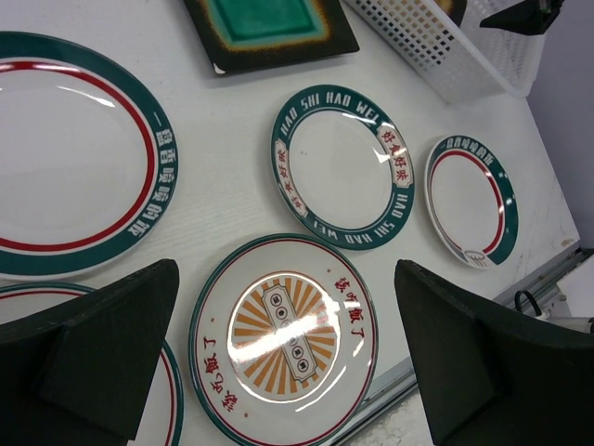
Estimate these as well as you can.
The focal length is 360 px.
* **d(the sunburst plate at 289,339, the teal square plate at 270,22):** 0.35 meters
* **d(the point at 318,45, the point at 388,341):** 0.36 meters
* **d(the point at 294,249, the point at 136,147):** 0.17 meters
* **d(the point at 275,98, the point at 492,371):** 0.38 meters
